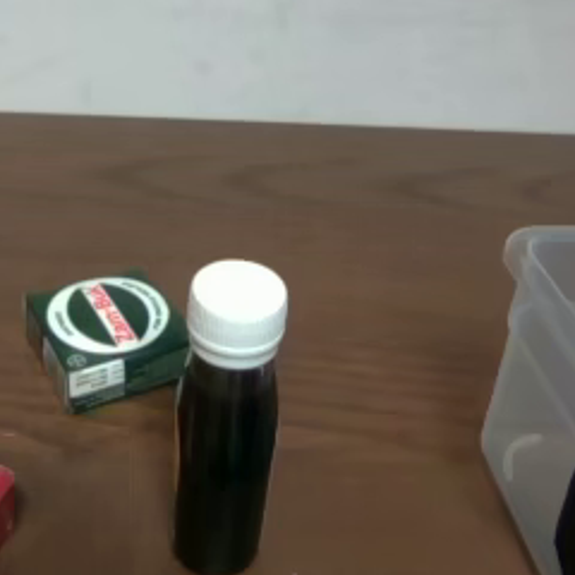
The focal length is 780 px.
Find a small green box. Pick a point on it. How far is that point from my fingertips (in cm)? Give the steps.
Where the fingertips would meet: pixel (165, 509), depth ≈ 9.5 cm
Small green box: pixel (106, 329), depth ≈ 34.9 cm
Ahead = object depth − fingertip depth = 34.9 − 9.5 = 25.4 cm
Right of the fingertips ≈ -2.9 cm
Down from the fingertips ≈ 0.9 cm
Distance = √(ahead² + right² + down²) = √(25.4² + (-2.9)² + 0.9²) = 25.6 cm
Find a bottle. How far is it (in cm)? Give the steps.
Position in the image: (228, 401)
Opposite edges: (175, 415), (276, 423)
Size in the image = √((276 − 175)² + (423 − 415)²) = 101 px
Physical size ≈ 3.2 cm
Distance = focal length × physical size / size in the image = 780 × 3.2 / 101 = 24.7 cm
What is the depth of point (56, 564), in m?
0.278
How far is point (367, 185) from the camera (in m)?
0.539
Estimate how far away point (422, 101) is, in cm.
61.2
